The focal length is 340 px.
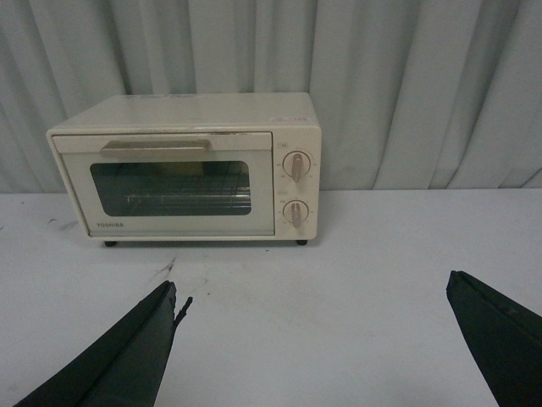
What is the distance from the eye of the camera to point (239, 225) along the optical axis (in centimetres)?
49.8

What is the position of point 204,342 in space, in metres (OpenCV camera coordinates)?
(-0.077, 0.155, 0.385)

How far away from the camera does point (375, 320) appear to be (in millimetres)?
413

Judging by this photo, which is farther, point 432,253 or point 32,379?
point 432,253

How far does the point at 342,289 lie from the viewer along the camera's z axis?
464 mm

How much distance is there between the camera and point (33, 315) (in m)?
0.422

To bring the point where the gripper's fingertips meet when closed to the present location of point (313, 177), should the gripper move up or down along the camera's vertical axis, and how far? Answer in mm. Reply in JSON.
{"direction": "up", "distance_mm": 63}

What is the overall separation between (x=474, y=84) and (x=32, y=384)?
0.754 metres

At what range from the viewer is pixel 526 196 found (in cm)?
69.4

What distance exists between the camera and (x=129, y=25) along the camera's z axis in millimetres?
533

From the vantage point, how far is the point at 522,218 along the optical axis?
24.70 inches

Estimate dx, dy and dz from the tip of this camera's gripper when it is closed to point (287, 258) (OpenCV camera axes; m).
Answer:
(0.017, 0.055, 0.420)

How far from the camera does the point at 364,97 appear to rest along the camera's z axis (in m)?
0.586

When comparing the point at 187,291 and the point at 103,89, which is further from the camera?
the point at 103,89

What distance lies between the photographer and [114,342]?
74 mm

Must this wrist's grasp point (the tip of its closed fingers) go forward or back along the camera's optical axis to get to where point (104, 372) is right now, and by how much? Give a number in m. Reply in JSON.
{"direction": "back", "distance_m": 0.034}

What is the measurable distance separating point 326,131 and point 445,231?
10.94 inches

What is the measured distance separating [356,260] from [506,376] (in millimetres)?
447

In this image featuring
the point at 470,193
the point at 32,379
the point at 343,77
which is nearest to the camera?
the point at 32,379

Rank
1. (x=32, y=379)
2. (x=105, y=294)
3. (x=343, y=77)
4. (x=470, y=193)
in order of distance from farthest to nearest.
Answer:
(x=470, y=193), (x=343, y=77), (x=105, y=294), (x=32, y=379)

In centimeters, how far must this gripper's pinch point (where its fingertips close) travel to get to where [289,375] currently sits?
29.3

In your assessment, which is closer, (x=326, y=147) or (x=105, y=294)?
(x=105, y=294)

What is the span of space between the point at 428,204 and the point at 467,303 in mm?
640

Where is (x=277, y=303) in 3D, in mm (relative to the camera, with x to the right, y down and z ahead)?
(8, 125, 437)

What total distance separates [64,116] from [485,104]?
74.6 cm

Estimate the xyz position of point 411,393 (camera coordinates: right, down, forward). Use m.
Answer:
(0.139, 0.186, 0.333)

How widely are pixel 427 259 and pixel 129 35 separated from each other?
59.4 cm
